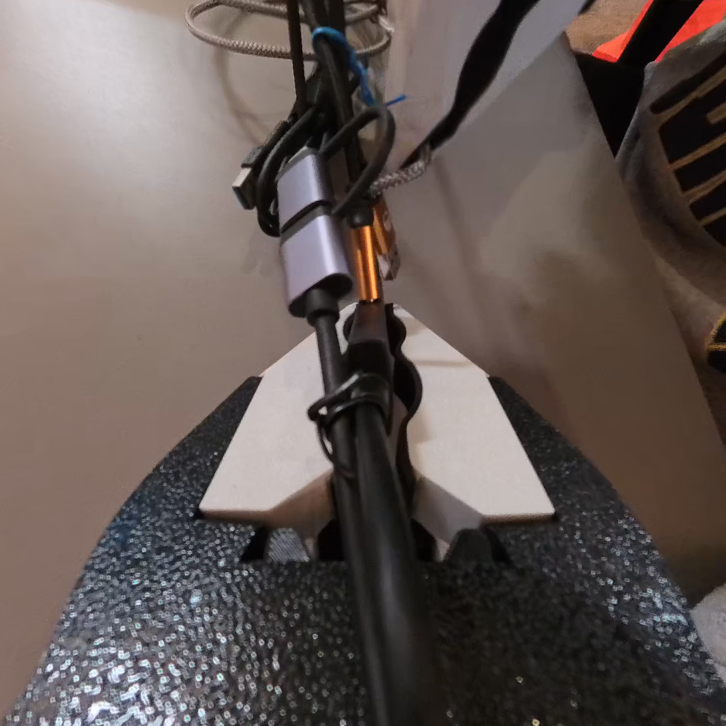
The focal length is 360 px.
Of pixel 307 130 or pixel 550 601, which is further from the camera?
pixel 307 130

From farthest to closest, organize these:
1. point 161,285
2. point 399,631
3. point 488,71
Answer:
point 161,285 > point 488,71 > point 399,631

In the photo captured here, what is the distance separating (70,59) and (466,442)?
27.3 cm

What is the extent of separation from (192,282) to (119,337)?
0.04m

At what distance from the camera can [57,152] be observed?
0.18 meters

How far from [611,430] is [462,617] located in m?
0.16

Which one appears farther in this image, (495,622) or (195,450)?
(195,450)

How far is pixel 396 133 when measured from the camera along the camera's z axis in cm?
10.8

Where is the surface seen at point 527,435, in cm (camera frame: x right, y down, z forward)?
(3.6, 1.6, 7.9)

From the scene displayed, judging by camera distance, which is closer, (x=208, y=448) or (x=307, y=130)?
(x=208, y=448)

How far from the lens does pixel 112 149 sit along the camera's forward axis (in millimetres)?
179

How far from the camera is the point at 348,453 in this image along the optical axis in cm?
6.6

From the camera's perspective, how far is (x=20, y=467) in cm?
14.8

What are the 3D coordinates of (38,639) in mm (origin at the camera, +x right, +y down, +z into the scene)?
(-115, 98, 137)

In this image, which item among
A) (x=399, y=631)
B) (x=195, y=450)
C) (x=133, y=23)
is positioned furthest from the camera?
(x=133, y=23)

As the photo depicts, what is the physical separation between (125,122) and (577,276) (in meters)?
0.25

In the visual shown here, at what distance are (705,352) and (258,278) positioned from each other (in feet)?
0.84

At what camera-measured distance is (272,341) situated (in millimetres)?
166

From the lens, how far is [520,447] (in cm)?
7.6

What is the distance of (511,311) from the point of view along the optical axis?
178mm

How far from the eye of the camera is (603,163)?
0.662 feet

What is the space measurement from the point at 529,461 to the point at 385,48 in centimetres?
24.7

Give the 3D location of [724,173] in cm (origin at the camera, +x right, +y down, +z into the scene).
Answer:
(22.9, -12.0, 21.2)
